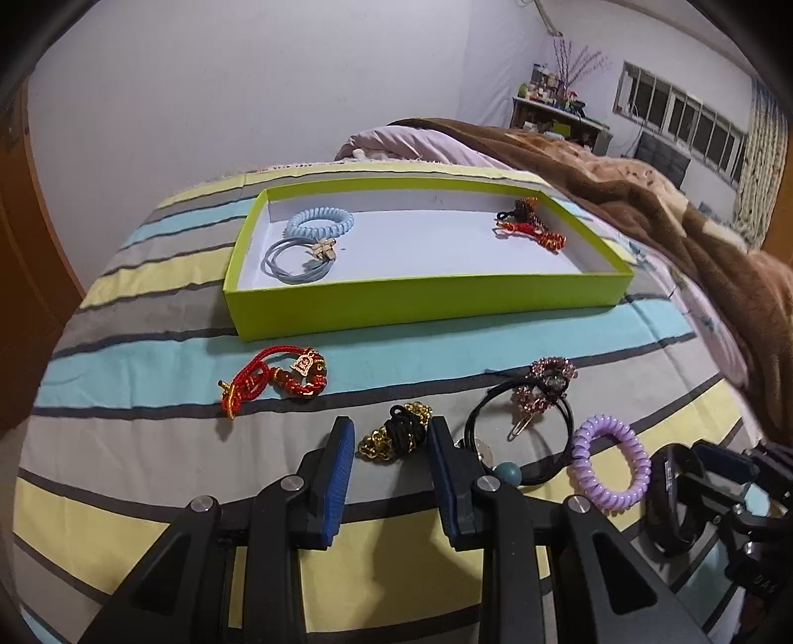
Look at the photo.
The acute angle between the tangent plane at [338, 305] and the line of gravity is 3°.
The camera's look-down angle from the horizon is 46°.
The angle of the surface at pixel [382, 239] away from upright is 89°.
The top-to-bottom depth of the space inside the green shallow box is 33 millimetres.
